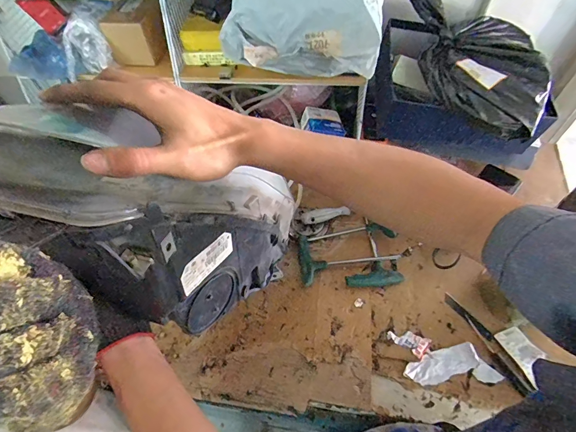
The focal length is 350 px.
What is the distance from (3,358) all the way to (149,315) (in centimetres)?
21.5

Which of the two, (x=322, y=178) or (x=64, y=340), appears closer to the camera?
(x=64, y=340)

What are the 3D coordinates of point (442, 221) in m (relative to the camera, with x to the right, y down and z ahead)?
(0.144, 0.005, 0.338)

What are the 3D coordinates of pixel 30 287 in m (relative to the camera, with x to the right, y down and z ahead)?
(-0.133, 0.037, 0.172)

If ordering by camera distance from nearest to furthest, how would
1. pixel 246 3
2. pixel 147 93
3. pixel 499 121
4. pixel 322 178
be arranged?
pixel 147 93, pixel 322 178, pixel 246 3, pixel 499 121

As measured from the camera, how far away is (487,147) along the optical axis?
69.9 cm

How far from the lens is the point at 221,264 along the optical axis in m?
0.411

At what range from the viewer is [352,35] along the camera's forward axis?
0.502m

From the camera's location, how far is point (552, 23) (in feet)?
2.395

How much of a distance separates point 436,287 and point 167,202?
0.579 m

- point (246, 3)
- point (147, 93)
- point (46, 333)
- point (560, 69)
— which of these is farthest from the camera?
point (560, 69)

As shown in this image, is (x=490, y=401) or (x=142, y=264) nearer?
(x=142, y=264)

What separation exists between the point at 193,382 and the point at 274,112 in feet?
2.040

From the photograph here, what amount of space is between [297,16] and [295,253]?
0.436 meters

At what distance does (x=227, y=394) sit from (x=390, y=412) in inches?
10.72

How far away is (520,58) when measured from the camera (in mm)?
624

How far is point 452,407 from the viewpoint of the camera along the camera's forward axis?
23.09 inches

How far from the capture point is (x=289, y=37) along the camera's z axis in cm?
52.7

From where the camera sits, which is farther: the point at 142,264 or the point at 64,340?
the point at 142,264

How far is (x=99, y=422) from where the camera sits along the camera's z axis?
491 mm

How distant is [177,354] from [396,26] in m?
0.794

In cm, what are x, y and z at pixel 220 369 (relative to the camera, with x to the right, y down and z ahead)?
(-12.2, 27.5, 61.8)

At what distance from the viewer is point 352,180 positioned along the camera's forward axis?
0.328 m
